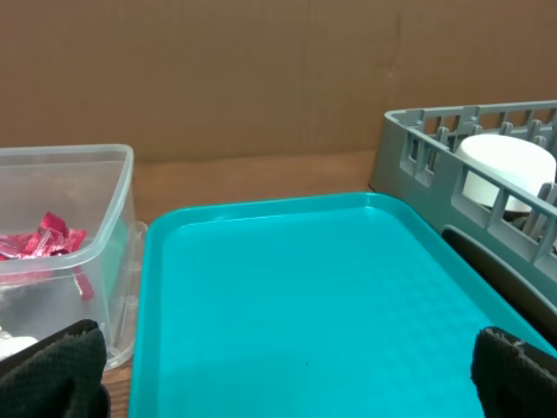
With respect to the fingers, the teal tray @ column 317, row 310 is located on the right.
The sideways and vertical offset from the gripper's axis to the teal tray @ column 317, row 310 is 0.023 metres right and 0.153 metres down.
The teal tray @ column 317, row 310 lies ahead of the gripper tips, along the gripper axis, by 0.186 metres.
